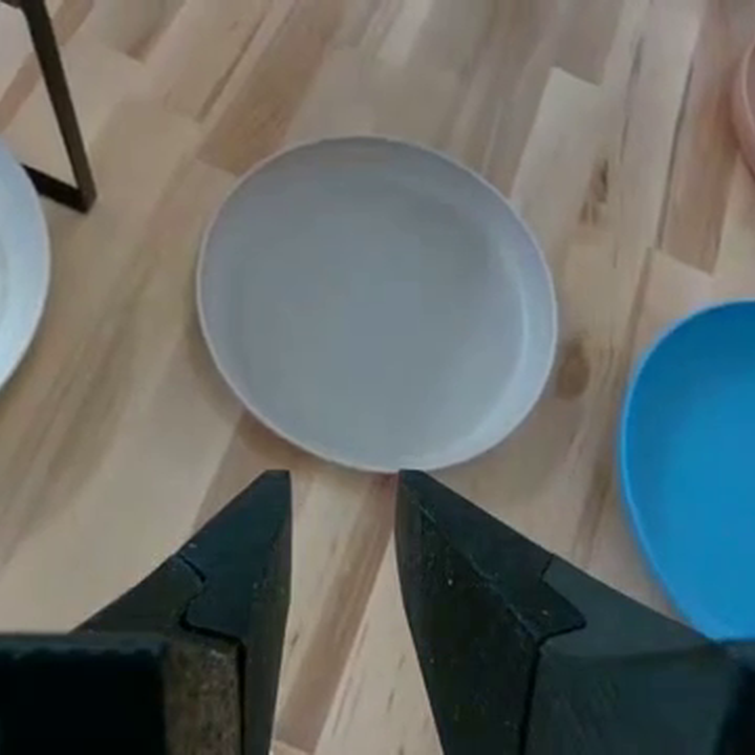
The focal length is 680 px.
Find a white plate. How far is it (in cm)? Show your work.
Location: (376, 296)
Opposite edges: (217, 217), (539, 393)
Apparent size = sqrt((539 - 217)^2 + (393 - 217)^2) = 367 px
Physical size ≈ 18.8 cm
Distance = focal length * physical size / apparent size = 680 * 18.8 / 367 = 34.8 cm
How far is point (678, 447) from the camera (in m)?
0.36
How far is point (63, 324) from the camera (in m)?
0.33
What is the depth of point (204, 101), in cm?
38.8
